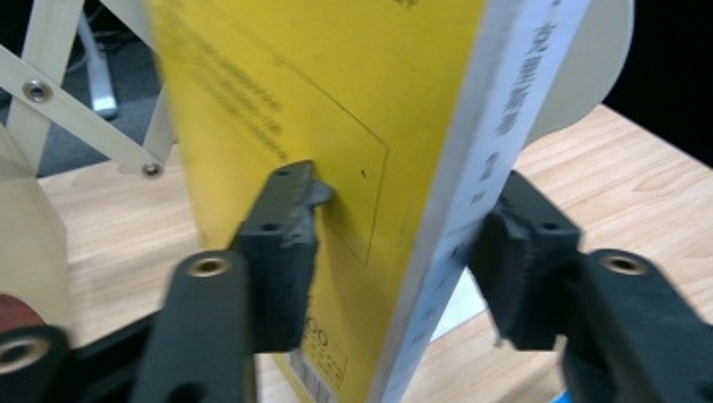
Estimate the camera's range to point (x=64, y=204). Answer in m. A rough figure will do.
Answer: roughly 0.26 m
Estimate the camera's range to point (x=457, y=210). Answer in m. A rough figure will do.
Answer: roughly 0.07 m
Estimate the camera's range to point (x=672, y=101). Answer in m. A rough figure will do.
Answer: roughly 0.87 m
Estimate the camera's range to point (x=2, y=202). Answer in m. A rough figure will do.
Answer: roughly 0.16 m
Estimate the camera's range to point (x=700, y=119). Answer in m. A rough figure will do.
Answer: roughly 0.83 m
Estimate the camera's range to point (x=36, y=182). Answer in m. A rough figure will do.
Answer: roughly 0.19 m
